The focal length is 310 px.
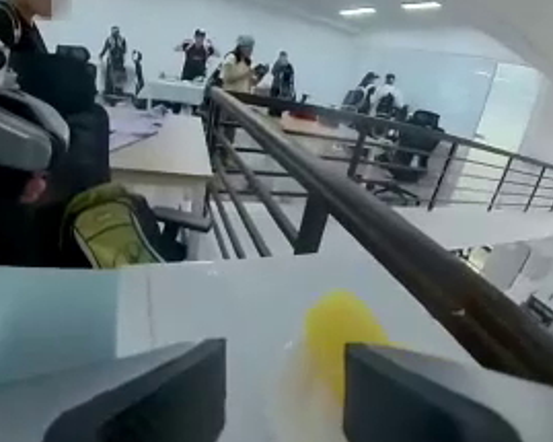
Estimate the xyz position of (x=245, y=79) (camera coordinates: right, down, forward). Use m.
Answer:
(-0.346, -1.534, 3.151)

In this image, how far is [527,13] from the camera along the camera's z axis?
2280mm

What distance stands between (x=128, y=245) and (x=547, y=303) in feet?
26.387

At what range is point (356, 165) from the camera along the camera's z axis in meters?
2.739

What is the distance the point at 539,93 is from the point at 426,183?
2572mm

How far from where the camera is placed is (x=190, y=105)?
4.047 meters

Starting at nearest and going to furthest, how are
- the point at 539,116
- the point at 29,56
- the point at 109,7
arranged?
the point at 29,56 → the point at 539,116 → the point at 109,7

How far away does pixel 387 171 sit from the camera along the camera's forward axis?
3.359 m

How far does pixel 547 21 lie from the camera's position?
2407 mm

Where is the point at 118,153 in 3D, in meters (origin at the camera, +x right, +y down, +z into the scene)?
(-0.691, -0.283, 1.253)

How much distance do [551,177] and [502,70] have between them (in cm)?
207.8

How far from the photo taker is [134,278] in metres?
0.284

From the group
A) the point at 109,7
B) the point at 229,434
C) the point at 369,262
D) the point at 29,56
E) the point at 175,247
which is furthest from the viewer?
the point at 109,7

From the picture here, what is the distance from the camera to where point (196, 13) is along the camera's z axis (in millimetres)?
4680

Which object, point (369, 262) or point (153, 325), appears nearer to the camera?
point (153, 325)

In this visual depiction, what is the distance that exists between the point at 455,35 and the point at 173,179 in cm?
554.2

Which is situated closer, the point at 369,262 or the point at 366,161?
the point at 369,262

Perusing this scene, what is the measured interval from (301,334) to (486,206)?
4.744 m

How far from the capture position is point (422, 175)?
132.99 inches

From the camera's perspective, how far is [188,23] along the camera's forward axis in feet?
15.432

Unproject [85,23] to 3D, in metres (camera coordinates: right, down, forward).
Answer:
(-3.311, -3.266, 4.208)

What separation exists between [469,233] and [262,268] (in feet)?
13.300
